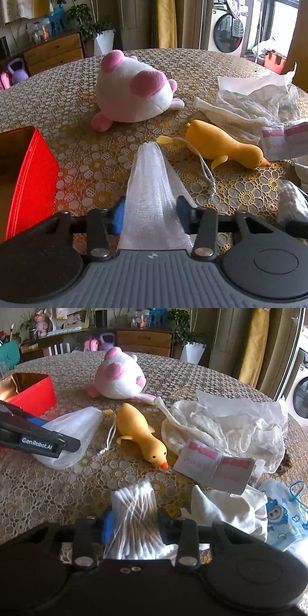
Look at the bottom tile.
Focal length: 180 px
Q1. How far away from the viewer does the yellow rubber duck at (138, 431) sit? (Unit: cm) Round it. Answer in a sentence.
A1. The estimated depth of the yellow rubber duck at (138, 431) from the camera is 23 cm.

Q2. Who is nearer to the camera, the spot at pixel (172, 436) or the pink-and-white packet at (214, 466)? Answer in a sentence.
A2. Of the pink-and-white packet at (214, 466) and the spot at pixel (172, 436), the one nearer the lens is the pink-and-white packet at (214, 466).

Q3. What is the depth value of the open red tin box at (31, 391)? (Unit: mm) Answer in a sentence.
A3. In this image, the depth of the open red tin box at (31, 391) is roughly 238 mm.

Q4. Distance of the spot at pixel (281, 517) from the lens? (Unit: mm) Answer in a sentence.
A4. From the lens, the spot at pixel (281, 517) is about 163 mm away.

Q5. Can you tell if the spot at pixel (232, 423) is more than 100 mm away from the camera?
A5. Yes.

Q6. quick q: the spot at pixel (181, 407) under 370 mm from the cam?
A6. Yes.

